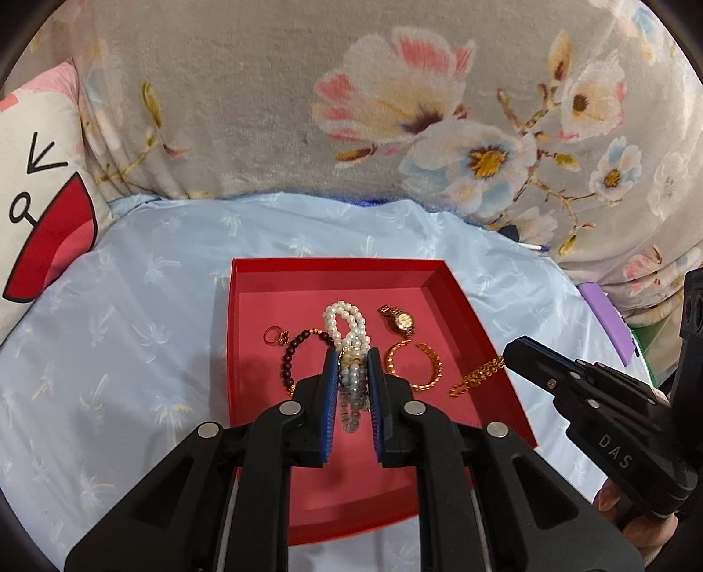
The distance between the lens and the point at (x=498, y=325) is 32.6 cm.
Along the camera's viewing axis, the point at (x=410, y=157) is 34.4 cm out.
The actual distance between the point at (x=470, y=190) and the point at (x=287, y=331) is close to 35.2 cm.
